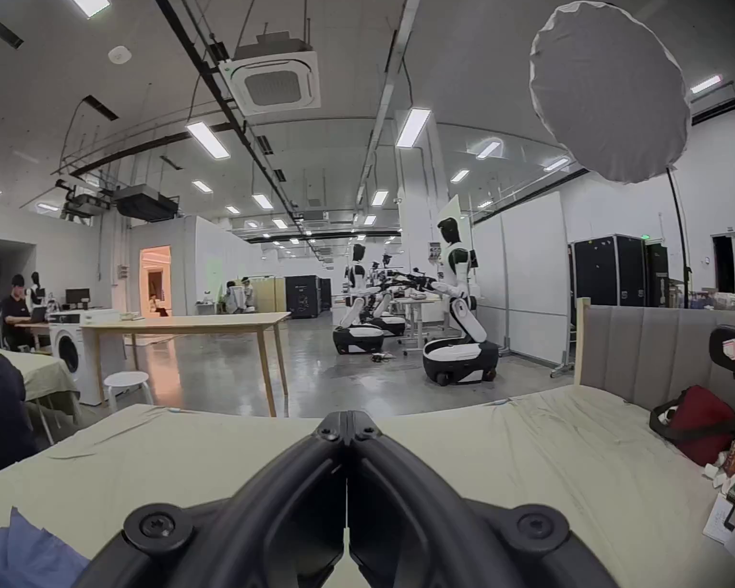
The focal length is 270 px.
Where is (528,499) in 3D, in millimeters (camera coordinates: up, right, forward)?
(-431, 352, 405)

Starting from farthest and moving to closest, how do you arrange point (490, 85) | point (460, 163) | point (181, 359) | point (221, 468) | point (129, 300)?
point (460, 163), point (129, 300), point (490, 85), point (181, 359), point (221, 468)

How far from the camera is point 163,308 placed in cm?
602.4

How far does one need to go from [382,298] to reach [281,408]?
328.1 cm

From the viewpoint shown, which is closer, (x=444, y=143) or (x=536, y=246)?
(x=536, y=246)

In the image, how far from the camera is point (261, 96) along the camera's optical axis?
250.5 centimetres

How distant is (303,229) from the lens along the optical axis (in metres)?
8.325

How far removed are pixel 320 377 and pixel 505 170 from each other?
879.5 centimetres

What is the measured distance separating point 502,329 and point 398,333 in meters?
1.967

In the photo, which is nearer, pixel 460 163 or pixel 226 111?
pixel 226 111

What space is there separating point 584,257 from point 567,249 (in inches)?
73.56

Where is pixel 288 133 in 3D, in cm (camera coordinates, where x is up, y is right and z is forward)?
(426.3, -200.3, 618.7)

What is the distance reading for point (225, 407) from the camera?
1990 mm

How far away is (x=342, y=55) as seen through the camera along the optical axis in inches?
145.54

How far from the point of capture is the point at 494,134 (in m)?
6.474

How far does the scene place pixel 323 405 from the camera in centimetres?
211.7

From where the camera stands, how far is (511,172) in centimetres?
792.5

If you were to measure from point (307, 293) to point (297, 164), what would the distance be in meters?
4.118

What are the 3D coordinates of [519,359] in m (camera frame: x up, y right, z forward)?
(-0.769, 1.807, 2.875)

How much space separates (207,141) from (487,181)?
28.642ft

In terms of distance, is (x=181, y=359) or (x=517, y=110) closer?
(x=181, y=359)

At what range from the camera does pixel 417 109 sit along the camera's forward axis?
10.740 feet

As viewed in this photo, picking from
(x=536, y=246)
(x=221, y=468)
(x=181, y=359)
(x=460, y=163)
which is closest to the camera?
(x=221, y=468)
